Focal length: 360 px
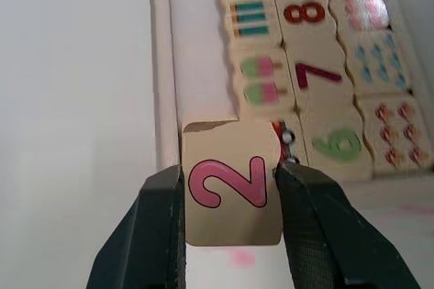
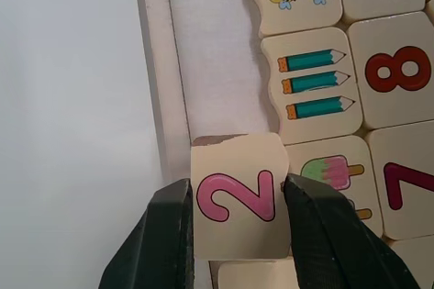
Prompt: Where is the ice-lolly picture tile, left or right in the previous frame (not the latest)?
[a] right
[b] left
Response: [a] right

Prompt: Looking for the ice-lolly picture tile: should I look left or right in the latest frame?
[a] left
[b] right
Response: [b] right

